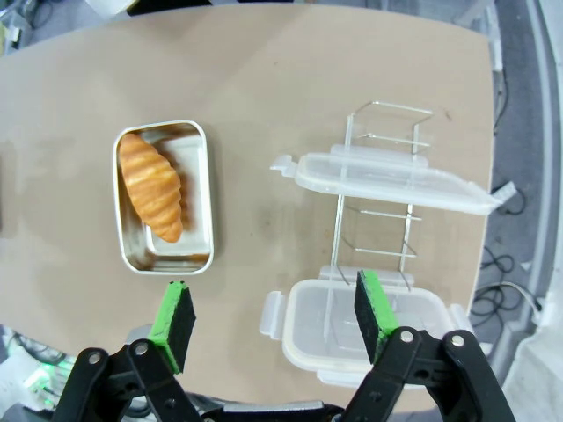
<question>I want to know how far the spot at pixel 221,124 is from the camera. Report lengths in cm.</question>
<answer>around 41.2 centimeters</answer>
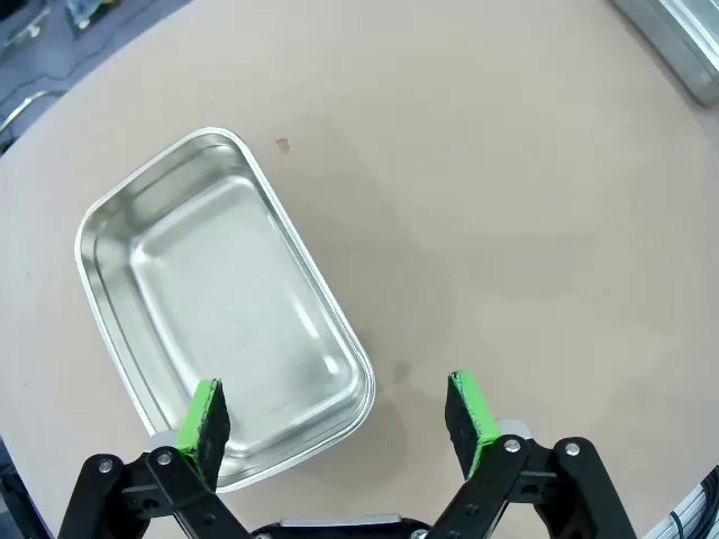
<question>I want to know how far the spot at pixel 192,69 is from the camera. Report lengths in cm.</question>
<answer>around 27.9 centimeters</answer>
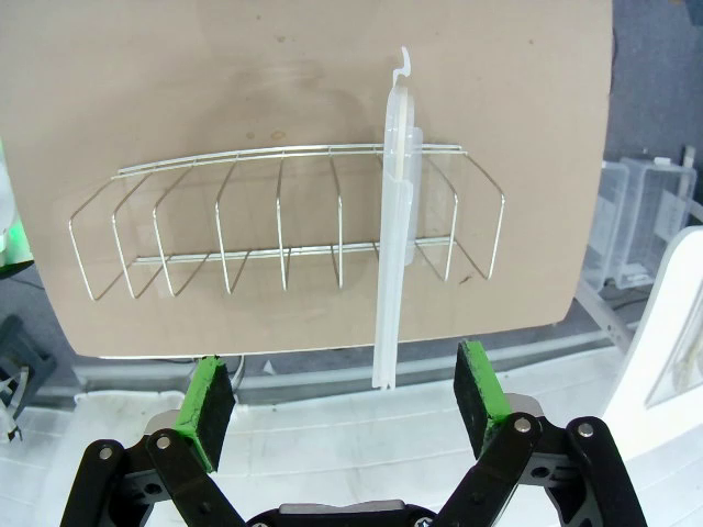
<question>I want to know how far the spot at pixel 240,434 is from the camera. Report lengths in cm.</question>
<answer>around 149.9 centimeters</answer>
